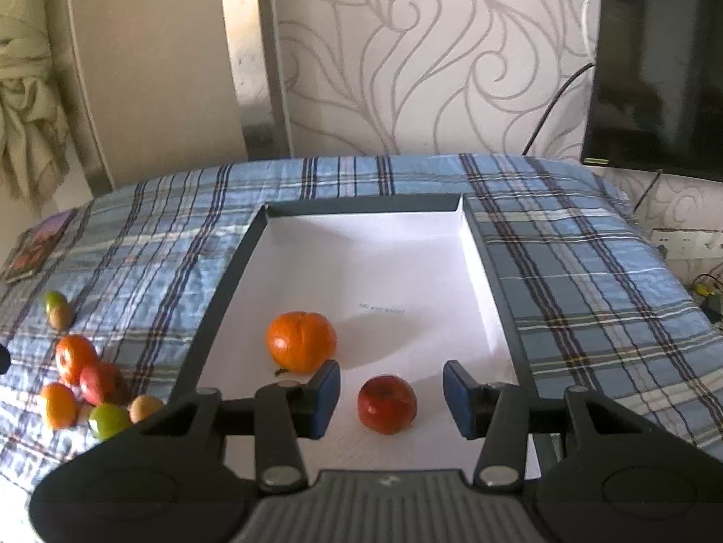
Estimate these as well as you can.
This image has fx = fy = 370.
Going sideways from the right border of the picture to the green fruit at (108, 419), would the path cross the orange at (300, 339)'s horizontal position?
yes
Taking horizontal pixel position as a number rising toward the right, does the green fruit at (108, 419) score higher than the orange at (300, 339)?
no
